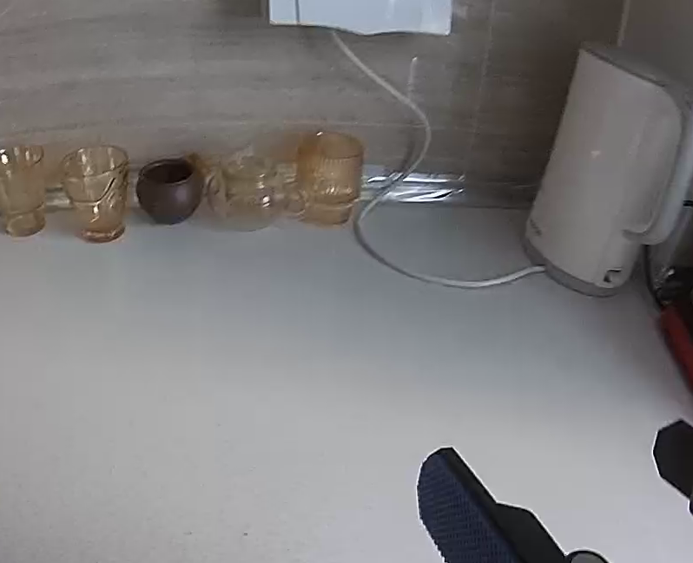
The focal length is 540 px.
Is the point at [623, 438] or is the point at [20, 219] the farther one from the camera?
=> the point at [20, 219]
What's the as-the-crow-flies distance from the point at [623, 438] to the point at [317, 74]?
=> 47.3 cm
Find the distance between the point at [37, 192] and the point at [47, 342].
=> 20.1 cm
